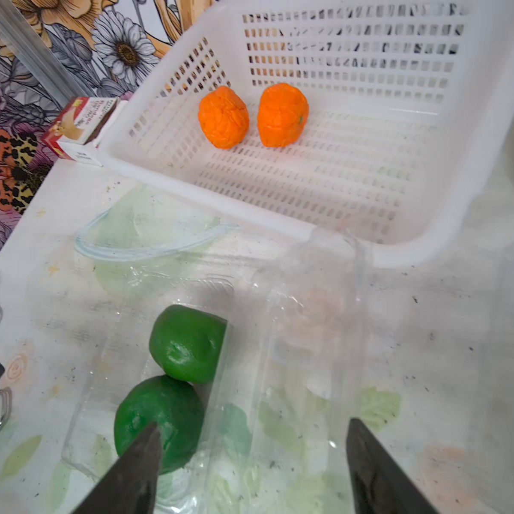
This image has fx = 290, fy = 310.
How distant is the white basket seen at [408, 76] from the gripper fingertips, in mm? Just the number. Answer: 368
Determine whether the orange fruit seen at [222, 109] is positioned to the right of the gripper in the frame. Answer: no
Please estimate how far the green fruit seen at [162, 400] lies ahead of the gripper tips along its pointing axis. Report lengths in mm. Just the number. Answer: 96
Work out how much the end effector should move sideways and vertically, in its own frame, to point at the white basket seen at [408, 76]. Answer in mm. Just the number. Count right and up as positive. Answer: 167, 122
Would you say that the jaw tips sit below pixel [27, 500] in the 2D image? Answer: no
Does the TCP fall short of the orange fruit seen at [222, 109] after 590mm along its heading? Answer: no
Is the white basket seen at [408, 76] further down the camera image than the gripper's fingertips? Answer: no
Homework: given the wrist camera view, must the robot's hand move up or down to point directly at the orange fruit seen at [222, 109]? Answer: up
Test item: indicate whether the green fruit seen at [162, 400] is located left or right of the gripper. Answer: left
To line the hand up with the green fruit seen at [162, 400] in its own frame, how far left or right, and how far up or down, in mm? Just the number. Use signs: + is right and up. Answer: -71, -101
